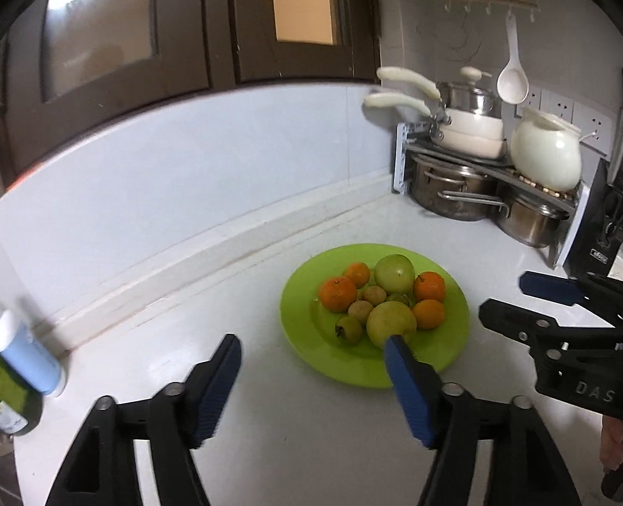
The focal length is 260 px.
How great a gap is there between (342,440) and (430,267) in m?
0.24

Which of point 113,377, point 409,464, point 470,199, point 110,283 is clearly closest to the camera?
point 409,464

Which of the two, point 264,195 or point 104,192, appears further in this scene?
point 264,195

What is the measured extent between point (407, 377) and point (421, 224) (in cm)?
42.7

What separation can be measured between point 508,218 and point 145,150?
61.9cm

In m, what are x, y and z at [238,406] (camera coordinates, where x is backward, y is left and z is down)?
(-0.205, 0.069, 0.143)

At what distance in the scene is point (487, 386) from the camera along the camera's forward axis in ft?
0.63

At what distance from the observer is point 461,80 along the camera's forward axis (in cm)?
38.8

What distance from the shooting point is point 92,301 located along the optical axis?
0.873 ft

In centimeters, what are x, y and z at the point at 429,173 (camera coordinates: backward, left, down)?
(-43.5, -22.0, -15.1)

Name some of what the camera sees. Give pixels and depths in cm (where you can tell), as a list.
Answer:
- blue-white pump bottle (25, 348)
- metal rack (485, 171): 37.5 cm
- lime green plate (299, 323): 26.9 cm

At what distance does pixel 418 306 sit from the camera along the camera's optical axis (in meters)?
0.26

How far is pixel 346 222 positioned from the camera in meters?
0.47

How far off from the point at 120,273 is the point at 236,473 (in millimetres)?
293

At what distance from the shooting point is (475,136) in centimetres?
37.8

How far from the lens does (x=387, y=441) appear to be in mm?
169

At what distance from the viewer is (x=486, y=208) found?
451 millimetres

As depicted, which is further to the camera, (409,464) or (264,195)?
(264,195)
